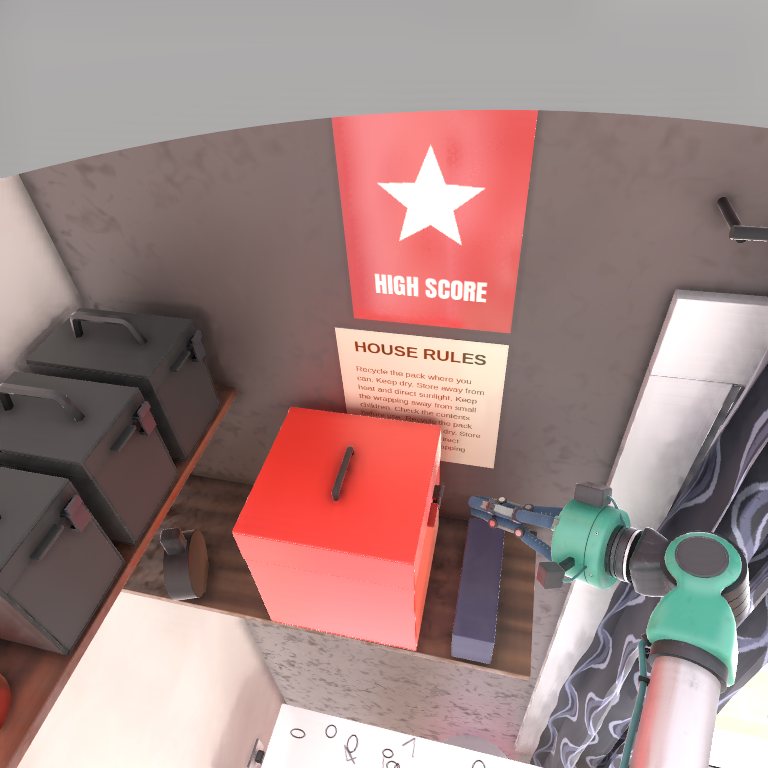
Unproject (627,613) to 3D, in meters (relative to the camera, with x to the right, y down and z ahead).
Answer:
(0.429, 0.405, 1.003)

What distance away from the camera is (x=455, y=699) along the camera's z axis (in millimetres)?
1701

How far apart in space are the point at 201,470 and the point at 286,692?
130.0 centimetres

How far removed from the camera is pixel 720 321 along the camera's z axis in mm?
636

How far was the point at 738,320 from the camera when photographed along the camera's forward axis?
0.630m

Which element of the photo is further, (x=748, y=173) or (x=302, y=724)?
(x=302, y=724)

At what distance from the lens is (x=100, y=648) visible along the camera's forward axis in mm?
1025

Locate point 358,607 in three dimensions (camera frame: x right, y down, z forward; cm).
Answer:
(-3.7, 32.2, 81.9)

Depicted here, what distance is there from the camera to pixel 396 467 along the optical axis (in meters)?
0.805

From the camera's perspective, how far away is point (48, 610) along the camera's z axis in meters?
0.593

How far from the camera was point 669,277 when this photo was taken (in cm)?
63.6

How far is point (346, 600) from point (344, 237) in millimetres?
502

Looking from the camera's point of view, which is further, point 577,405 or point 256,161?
point 577,405

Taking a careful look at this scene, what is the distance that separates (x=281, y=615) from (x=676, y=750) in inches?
23.05

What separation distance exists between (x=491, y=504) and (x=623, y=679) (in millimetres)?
565

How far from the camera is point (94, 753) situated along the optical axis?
104.4cm

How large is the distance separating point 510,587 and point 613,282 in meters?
0.545

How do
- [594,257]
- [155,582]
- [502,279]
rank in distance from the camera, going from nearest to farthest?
[594,257]
[502,279]
[155,582]

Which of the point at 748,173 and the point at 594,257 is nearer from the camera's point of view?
the point at 748,173

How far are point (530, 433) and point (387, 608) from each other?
328 millimetres

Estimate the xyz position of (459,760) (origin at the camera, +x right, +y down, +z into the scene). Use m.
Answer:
(0.196, 0.979, 1.479)

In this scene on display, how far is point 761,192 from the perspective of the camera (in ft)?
1.818

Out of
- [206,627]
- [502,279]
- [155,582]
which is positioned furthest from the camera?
[206,627]
